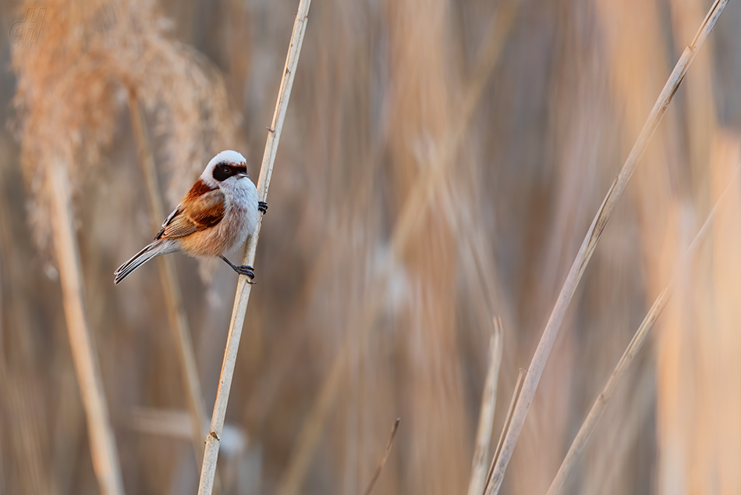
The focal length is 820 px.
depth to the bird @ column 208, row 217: 17.2 in
